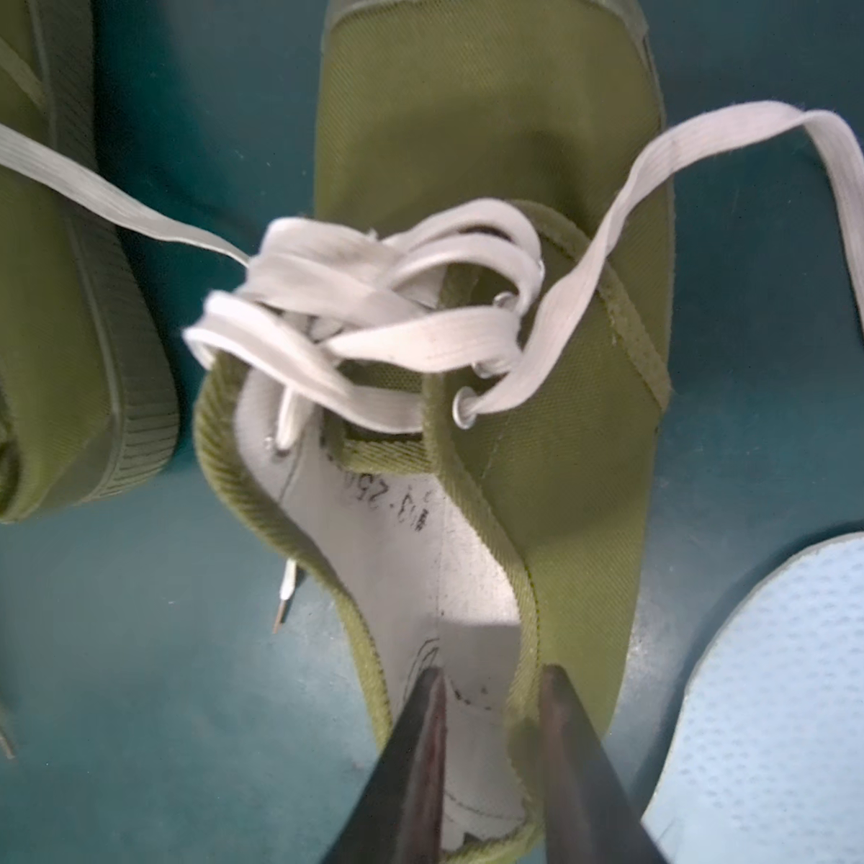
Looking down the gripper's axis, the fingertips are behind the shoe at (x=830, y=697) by 1.9 inches.
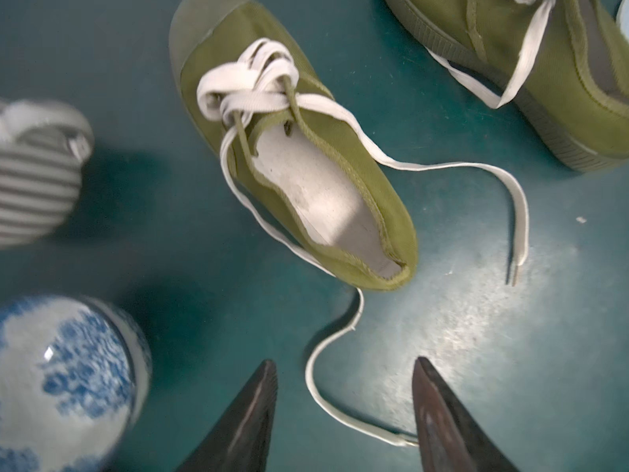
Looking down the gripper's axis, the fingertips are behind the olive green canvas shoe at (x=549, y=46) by 5.3 inches.
